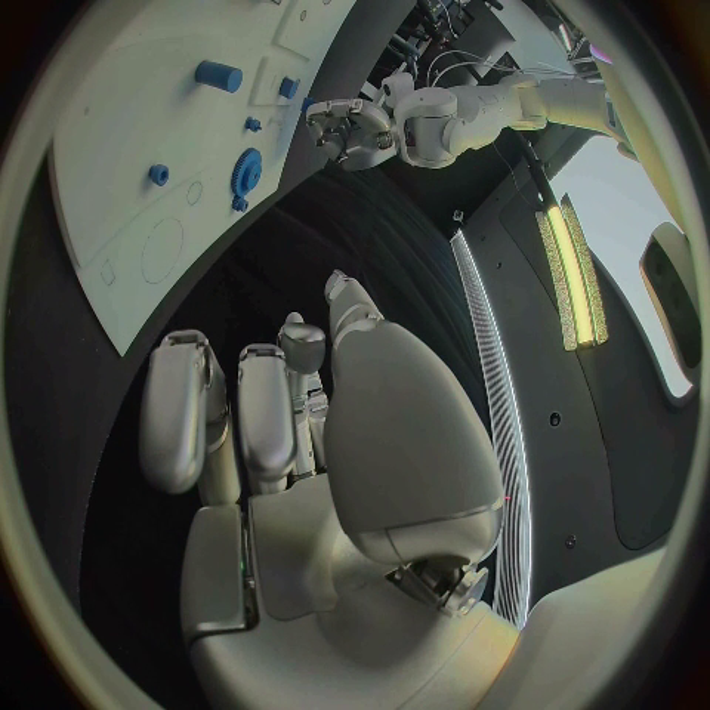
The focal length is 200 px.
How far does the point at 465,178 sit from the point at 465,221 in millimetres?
589

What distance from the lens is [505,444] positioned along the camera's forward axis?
1.07m

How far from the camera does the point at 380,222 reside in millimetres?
1349

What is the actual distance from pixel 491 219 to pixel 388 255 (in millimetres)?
2216

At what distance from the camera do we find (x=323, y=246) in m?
0.82

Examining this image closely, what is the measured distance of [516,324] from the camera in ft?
4.53

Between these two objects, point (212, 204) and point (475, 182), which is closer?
point (212, 204)

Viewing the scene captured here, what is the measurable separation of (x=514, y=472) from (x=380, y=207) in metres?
1.88

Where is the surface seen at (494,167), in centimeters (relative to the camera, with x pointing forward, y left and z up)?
(202.7, -218.7, 226.1)

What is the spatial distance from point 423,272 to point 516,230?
1.51 metres

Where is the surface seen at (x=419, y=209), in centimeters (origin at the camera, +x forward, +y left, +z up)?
(258.0, -103.9, 174.1)

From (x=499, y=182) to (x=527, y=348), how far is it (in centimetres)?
247.4

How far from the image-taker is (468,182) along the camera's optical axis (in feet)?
7.55

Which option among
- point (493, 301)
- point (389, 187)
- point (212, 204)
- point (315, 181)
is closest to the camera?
point (212, 204)

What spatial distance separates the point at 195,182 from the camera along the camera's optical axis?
0.15 m

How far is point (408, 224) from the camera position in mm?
1791

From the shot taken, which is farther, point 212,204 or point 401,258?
point 401,258

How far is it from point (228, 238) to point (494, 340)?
1.95 meters

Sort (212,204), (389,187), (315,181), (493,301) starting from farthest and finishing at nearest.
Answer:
(389,187) → (493,301) → (315,181) → (212,204)

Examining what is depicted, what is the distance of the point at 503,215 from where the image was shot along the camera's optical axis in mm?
1913

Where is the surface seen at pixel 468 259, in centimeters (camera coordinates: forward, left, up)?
(234.6, -162.6, 104.9)

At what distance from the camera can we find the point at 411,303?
1086mm

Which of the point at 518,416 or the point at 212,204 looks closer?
the point at 212,204
